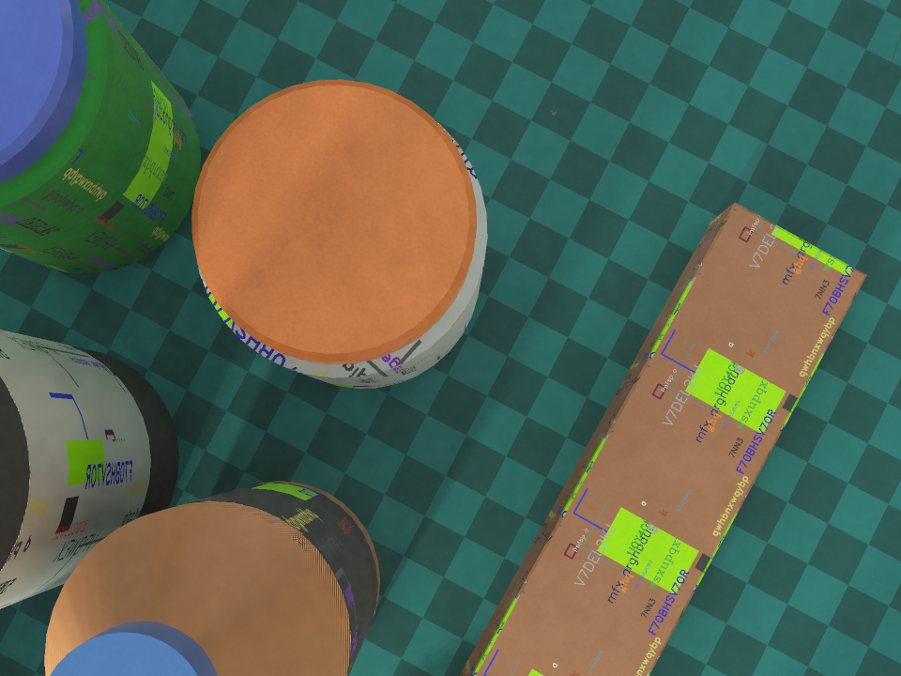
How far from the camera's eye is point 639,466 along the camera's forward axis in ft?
1.269

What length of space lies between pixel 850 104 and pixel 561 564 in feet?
0.614

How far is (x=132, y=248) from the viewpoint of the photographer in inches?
15.97

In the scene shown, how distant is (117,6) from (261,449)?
160 mm

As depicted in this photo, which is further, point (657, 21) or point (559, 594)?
point (657, 21)

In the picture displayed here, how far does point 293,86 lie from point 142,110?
0.053m

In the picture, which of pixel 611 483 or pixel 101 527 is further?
pixel 611 483

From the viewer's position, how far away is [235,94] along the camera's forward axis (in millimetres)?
434

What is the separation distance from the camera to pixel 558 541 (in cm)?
38.5

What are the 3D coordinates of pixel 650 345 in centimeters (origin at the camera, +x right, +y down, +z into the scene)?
(6.4, 0.2, 40.3)

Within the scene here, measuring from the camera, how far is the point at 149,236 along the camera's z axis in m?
0.406

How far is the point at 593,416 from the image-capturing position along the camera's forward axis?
426 mm

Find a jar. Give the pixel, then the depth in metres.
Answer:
(341, 233), 0.315 metres

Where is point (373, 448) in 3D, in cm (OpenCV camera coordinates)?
(-2.6, 3.7, 42.5)

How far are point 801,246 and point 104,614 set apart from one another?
240mm

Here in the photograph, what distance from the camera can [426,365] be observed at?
0.398 meters

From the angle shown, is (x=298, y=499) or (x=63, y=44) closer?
(x=63, y=44)

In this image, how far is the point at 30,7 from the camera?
0.959 feet
